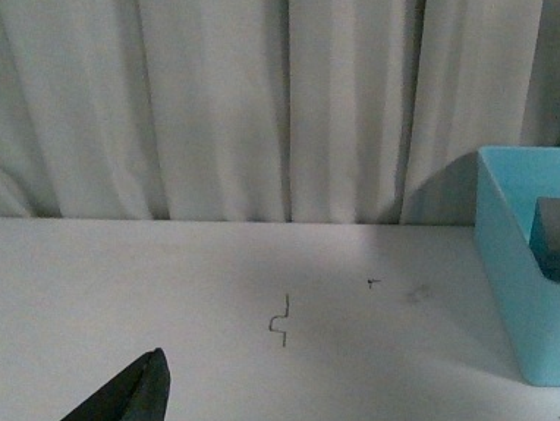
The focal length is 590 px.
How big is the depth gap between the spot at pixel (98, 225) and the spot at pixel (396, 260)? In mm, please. 89 millimetres
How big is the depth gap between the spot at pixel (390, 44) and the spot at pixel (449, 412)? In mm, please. 122 millimetres
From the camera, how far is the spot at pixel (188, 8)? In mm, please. 535 millimetres
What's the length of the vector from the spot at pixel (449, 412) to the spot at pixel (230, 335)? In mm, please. 194 millimetres
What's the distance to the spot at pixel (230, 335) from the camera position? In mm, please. 507 millimetres
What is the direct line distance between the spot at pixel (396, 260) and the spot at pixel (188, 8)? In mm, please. 309 millimetres
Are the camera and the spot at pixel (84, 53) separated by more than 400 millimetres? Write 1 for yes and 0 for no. 1
